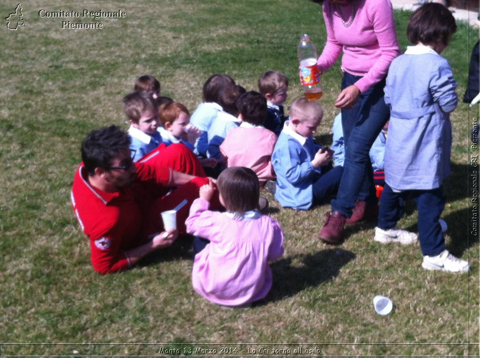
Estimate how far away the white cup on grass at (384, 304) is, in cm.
383.4
